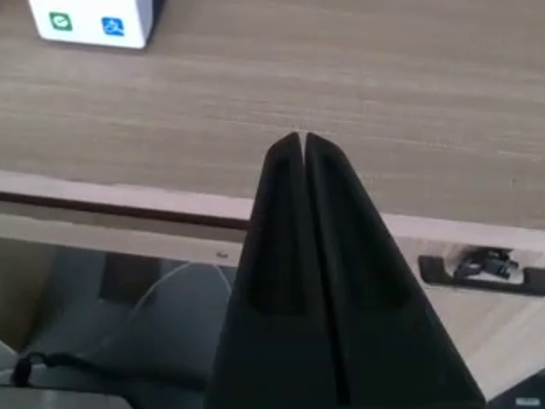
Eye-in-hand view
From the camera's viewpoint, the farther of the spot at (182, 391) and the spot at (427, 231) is the spot at (182, 391).
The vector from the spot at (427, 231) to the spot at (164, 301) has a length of 77.9 cm.
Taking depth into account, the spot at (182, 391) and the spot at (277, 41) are 73.7 cm apart.
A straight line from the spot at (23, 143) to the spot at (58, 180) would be 4.5 cm long.
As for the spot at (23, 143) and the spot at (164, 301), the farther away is the spot at (164, 301).
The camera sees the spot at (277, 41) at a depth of 46.6 cm.
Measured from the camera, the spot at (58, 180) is 38.5 cm away.
